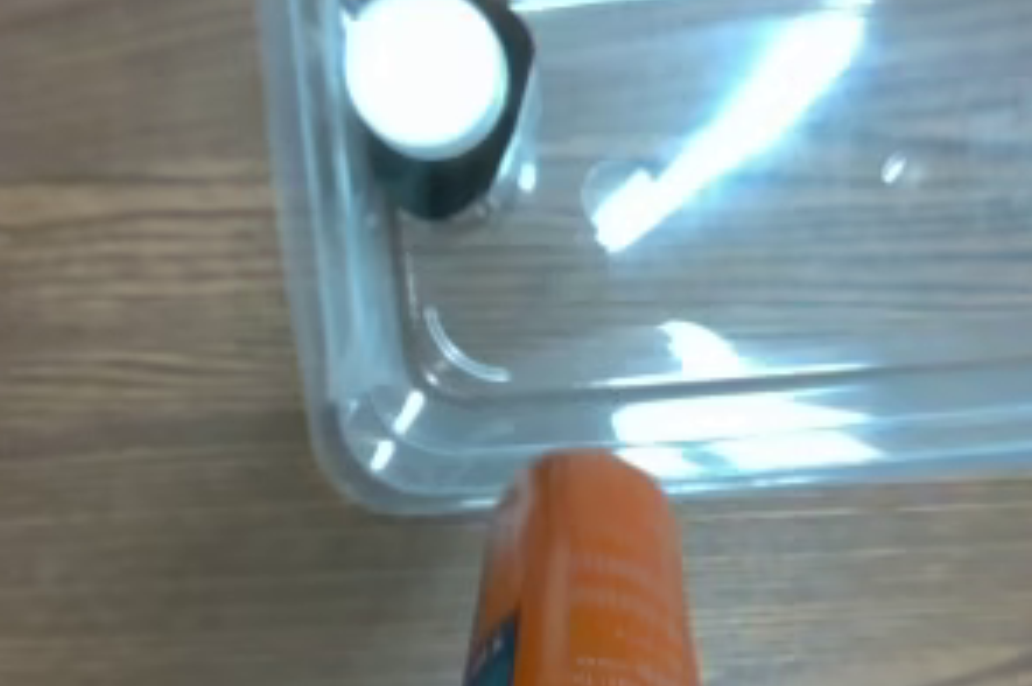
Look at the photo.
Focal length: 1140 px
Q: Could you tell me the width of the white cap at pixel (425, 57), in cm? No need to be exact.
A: 3
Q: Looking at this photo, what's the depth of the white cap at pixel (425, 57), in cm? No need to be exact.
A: 21
